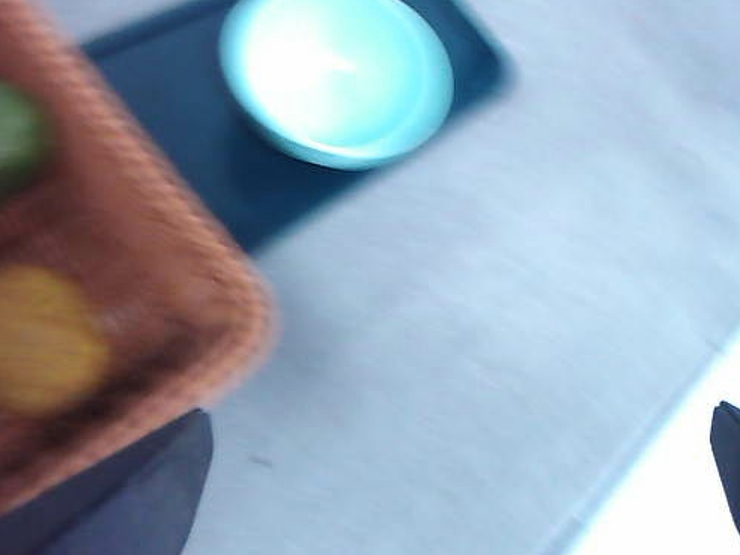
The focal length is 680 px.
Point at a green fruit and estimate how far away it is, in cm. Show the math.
Pixel: (9, 154)
Opposite edges: (10, 86), (10, 194)
Apparent span = 194 - 86 = 108 px
Real span ≈ 5.3 cm
Distance = focal length × real span / apparent span = 680 × 5.3 / 108 = 33.4 cm
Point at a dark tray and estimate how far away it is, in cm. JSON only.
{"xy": [160, 62], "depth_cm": 42.6}
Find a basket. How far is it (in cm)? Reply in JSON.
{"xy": [110, 217], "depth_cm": 35.8}
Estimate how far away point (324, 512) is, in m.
0.370
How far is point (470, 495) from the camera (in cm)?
39.9
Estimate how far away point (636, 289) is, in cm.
48.9
